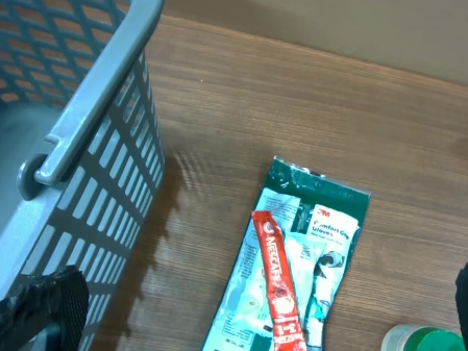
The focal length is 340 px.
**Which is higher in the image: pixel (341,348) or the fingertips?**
The fingertips

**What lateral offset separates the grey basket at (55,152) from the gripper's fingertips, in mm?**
left 105

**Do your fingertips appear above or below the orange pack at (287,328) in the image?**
Above

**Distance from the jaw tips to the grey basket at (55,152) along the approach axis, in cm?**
7.3

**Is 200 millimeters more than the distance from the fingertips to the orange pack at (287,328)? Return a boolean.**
False

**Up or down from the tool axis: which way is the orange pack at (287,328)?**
down

